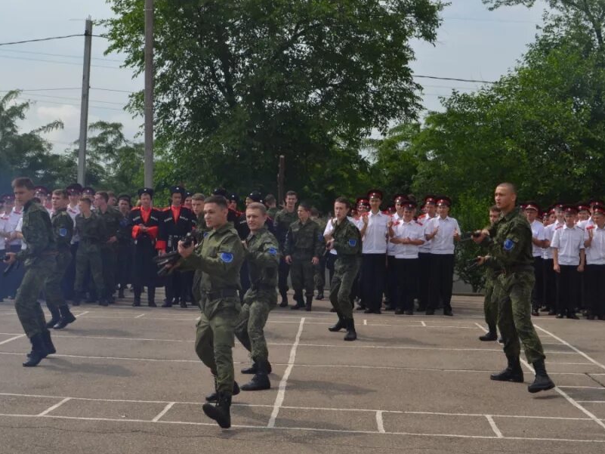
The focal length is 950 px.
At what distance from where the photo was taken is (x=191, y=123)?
3433 cm

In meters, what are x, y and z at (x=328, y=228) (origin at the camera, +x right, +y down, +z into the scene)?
(0.42, 0.02, 15.15)

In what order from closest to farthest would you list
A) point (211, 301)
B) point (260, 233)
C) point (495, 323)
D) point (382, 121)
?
point (211, 301)
point (260, 233)
point (495, 323)
point (382, 121)

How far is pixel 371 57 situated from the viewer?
3406 cm

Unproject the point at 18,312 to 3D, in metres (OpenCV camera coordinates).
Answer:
(-3.21, 0.96, 10.70)

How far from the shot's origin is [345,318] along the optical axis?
13.2m

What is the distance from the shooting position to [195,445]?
281 inches

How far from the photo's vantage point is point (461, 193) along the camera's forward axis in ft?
103

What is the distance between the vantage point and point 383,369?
1096 cm

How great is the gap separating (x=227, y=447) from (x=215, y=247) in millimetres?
1769

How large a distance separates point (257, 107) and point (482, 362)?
21906 mm

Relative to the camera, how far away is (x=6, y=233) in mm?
17621

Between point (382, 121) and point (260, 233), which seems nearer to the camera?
point (260, 233)

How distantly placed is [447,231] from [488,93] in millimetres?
15361

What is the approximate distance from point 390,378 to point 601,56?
21.8 meters

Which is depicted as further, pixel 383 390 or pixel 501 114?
pixel 501 114

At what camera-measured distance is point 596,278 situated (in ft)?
55.8

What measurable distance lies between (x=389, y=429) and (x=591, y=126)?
76.7 feet

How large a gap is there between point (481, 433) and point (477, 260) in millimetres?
2635

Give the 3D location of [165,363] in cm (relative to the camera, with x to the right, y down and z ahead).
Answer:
(-159, 159, 1108)

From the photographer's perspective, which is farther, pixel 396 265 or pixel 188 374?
pixel 396 265

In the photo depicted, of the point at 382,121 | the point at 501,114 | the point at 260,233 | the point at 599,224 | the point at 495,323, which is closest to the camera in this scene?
the point at 260,233

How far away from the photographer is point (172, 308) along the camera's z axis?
17168 millimetres
